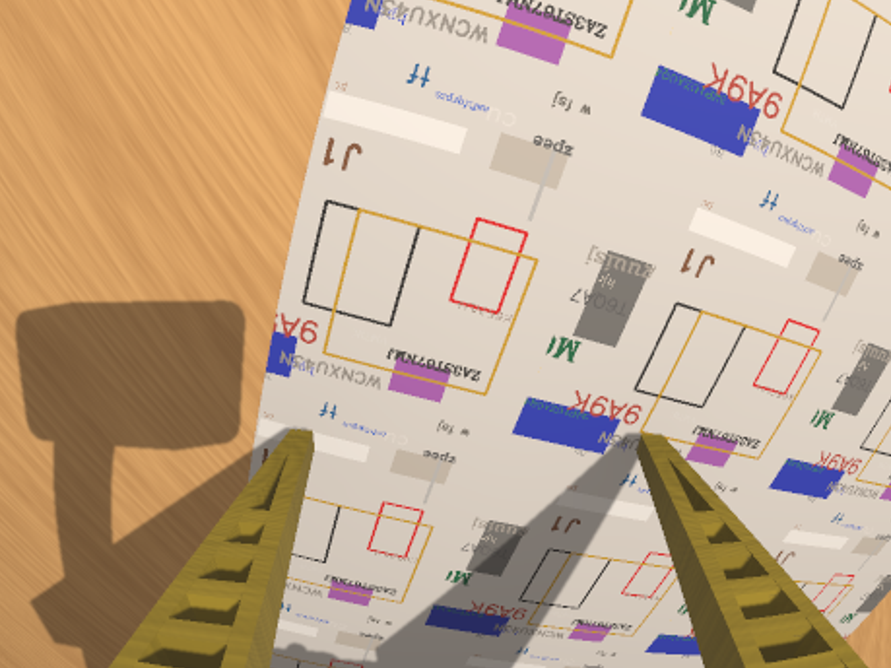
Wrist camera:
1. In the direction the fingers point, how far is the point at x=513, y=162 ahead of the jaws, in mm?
5 millimetres
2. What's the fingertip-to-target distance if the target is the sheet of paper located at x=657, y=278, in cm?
5.0 centimetres
